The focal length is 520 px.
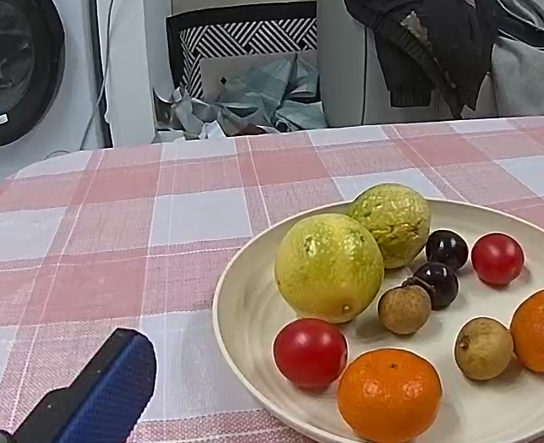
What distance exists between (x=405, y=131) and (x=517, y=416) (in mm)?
365

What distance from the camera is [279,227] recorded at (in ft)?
0.990

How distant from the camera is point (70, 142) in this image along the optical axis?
4.264 ft

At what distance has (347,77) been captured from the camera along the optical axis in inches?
50.27

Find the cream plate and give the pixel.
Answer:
(541, 418)

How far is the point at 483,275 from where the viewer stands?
0.887ft

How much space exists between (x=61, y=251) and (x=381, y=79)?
2.947 ft

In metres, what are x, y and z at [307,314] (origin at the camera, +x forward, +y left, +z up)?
(0.242, -0.016, -0.043)

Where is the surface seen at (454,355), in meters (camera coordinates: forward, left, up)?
(0.212, -0.077, -0.060)

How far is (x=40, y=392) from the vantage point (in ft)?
0.749

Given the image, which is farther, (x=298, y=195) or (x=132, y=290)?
(x=298, y=195)

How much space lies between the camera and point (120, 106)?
1.315 meters

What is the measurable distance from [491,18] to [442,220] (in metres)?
0.999

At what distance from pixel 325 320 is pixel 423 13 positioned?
89.8 cm

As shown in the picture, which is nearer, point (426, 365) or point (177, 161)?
point (426, 365)

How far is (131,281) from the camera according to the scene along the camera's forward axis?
12.20 inches

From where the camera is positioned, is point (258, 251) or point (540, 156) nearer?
point (258, 251)

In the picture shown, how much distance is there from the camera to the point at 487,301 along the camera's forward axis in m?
0.262
